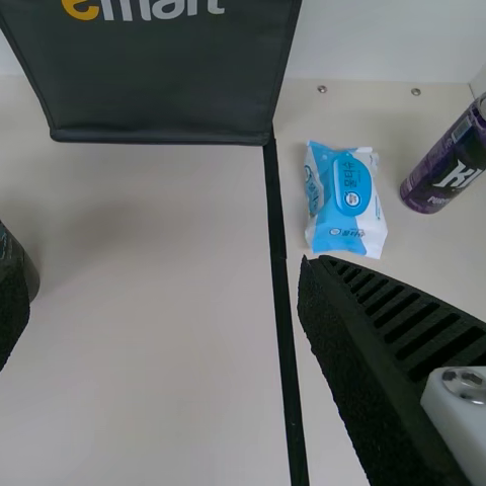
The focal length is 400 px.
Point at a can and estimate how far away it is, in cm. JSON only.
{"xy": [479, 139], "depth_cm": 37.9}
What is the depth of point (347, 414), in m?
0.083
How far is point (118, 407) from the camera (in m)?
0.396
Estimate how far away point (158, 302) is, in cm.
44.3
